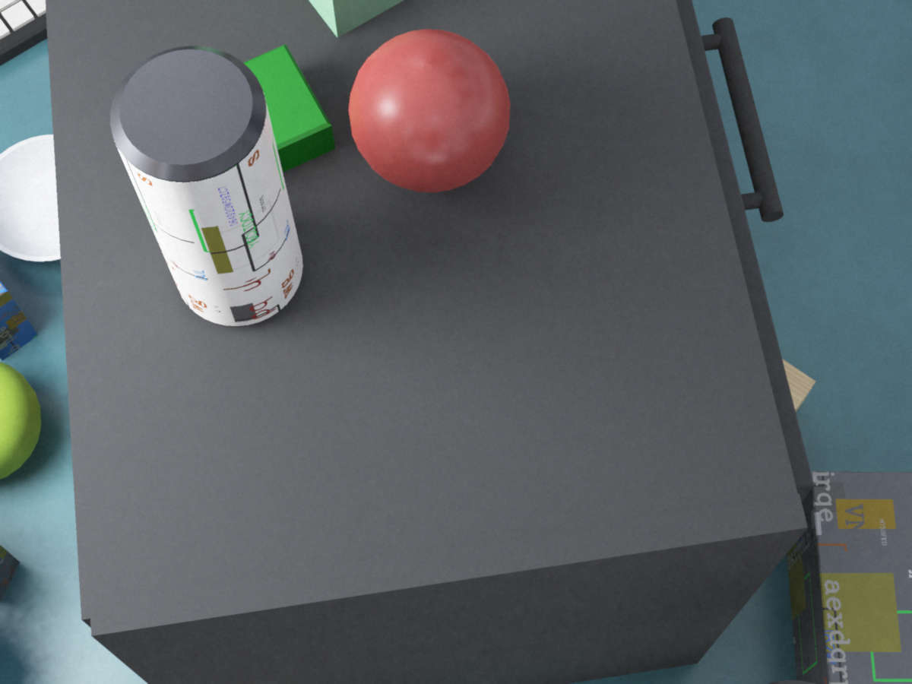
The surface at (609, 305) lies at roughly 62.4 centimetres from the camera.
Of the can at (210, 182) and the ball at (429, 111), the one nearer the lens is the can.
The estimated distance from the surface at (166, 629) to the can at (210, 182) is 18.5 centimetres.
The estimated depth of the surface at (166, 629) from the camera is 58.3 centimetres.
